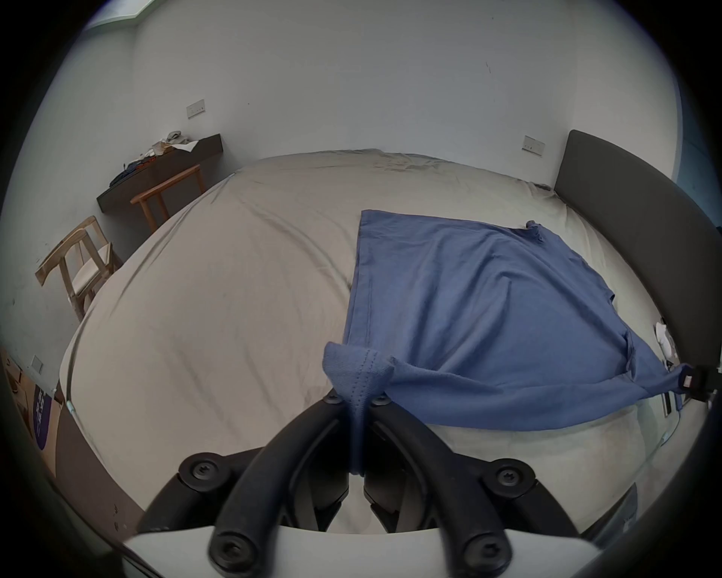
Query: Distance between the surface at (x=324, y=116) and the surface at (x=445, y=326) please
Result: Looks like 49.6 inches.
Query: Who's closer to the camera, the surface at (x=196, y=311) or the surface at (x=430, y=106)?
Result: The surface at (x=196, y=311).
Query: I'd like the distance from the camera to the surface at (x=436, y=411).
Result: I'd estimate 7.0 inches.
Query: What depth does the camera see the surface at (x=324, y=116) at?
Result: Roughly 36.6 inches from the viewpoint.
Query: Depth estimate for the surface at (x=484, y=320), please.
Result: I'd say 10.2 inches.
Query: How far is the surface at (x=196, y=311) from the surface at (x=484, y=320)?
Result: They're about 17.1 inches apart.
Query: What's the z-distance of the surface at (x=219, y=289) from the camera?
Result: 12.4 inches or so.
